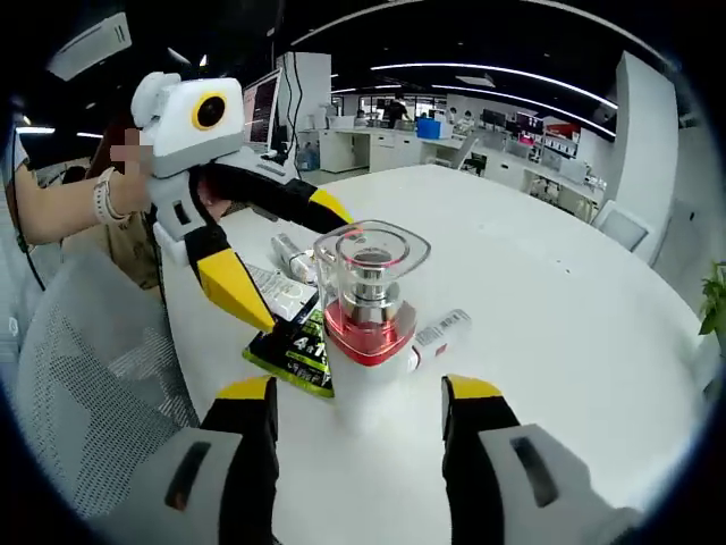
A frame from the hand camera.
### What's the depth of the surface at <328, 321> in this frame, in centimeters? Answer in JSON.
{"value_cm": 10.9}

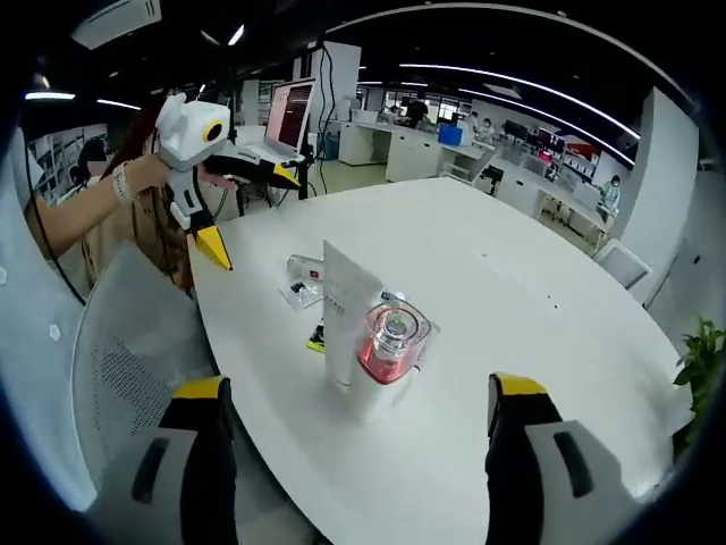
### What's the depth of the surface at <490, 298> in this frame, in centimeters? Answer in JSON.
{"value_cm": 41.8}

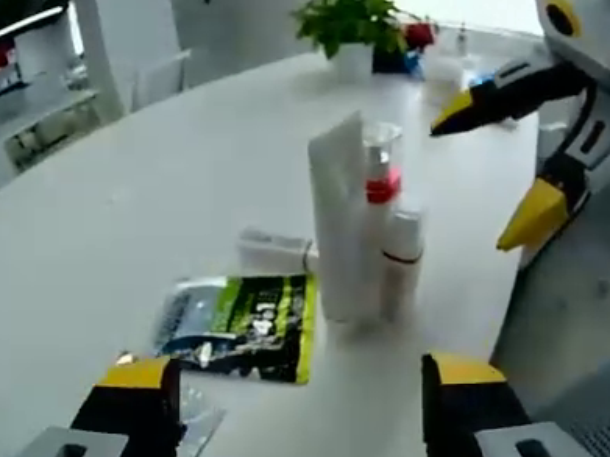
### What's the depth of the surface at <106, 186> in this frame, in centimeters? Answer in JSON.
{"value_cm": 56.8}

